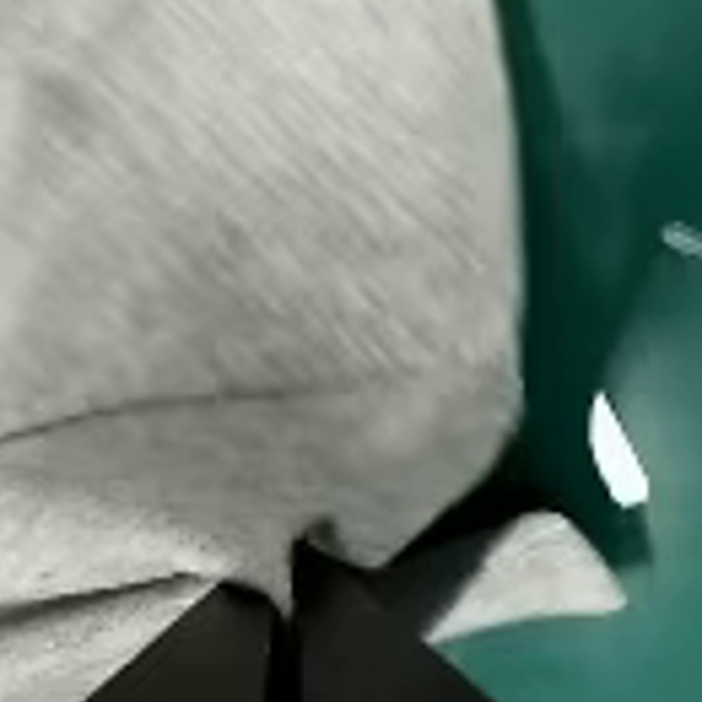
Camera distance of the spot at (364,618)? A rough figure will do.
Roughly 14 centimeters from the viewpoint.
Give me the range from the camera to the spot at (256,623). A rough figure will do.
14 centimeters.
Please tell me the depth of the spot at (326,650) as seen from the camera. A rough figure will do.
It's 13 centimeters away.
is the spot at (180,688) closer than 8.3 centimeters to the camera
no
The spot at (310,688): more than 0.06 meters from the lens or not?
yes
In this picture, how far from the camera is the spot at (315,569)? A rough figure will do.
Looks like 15 centimeters.
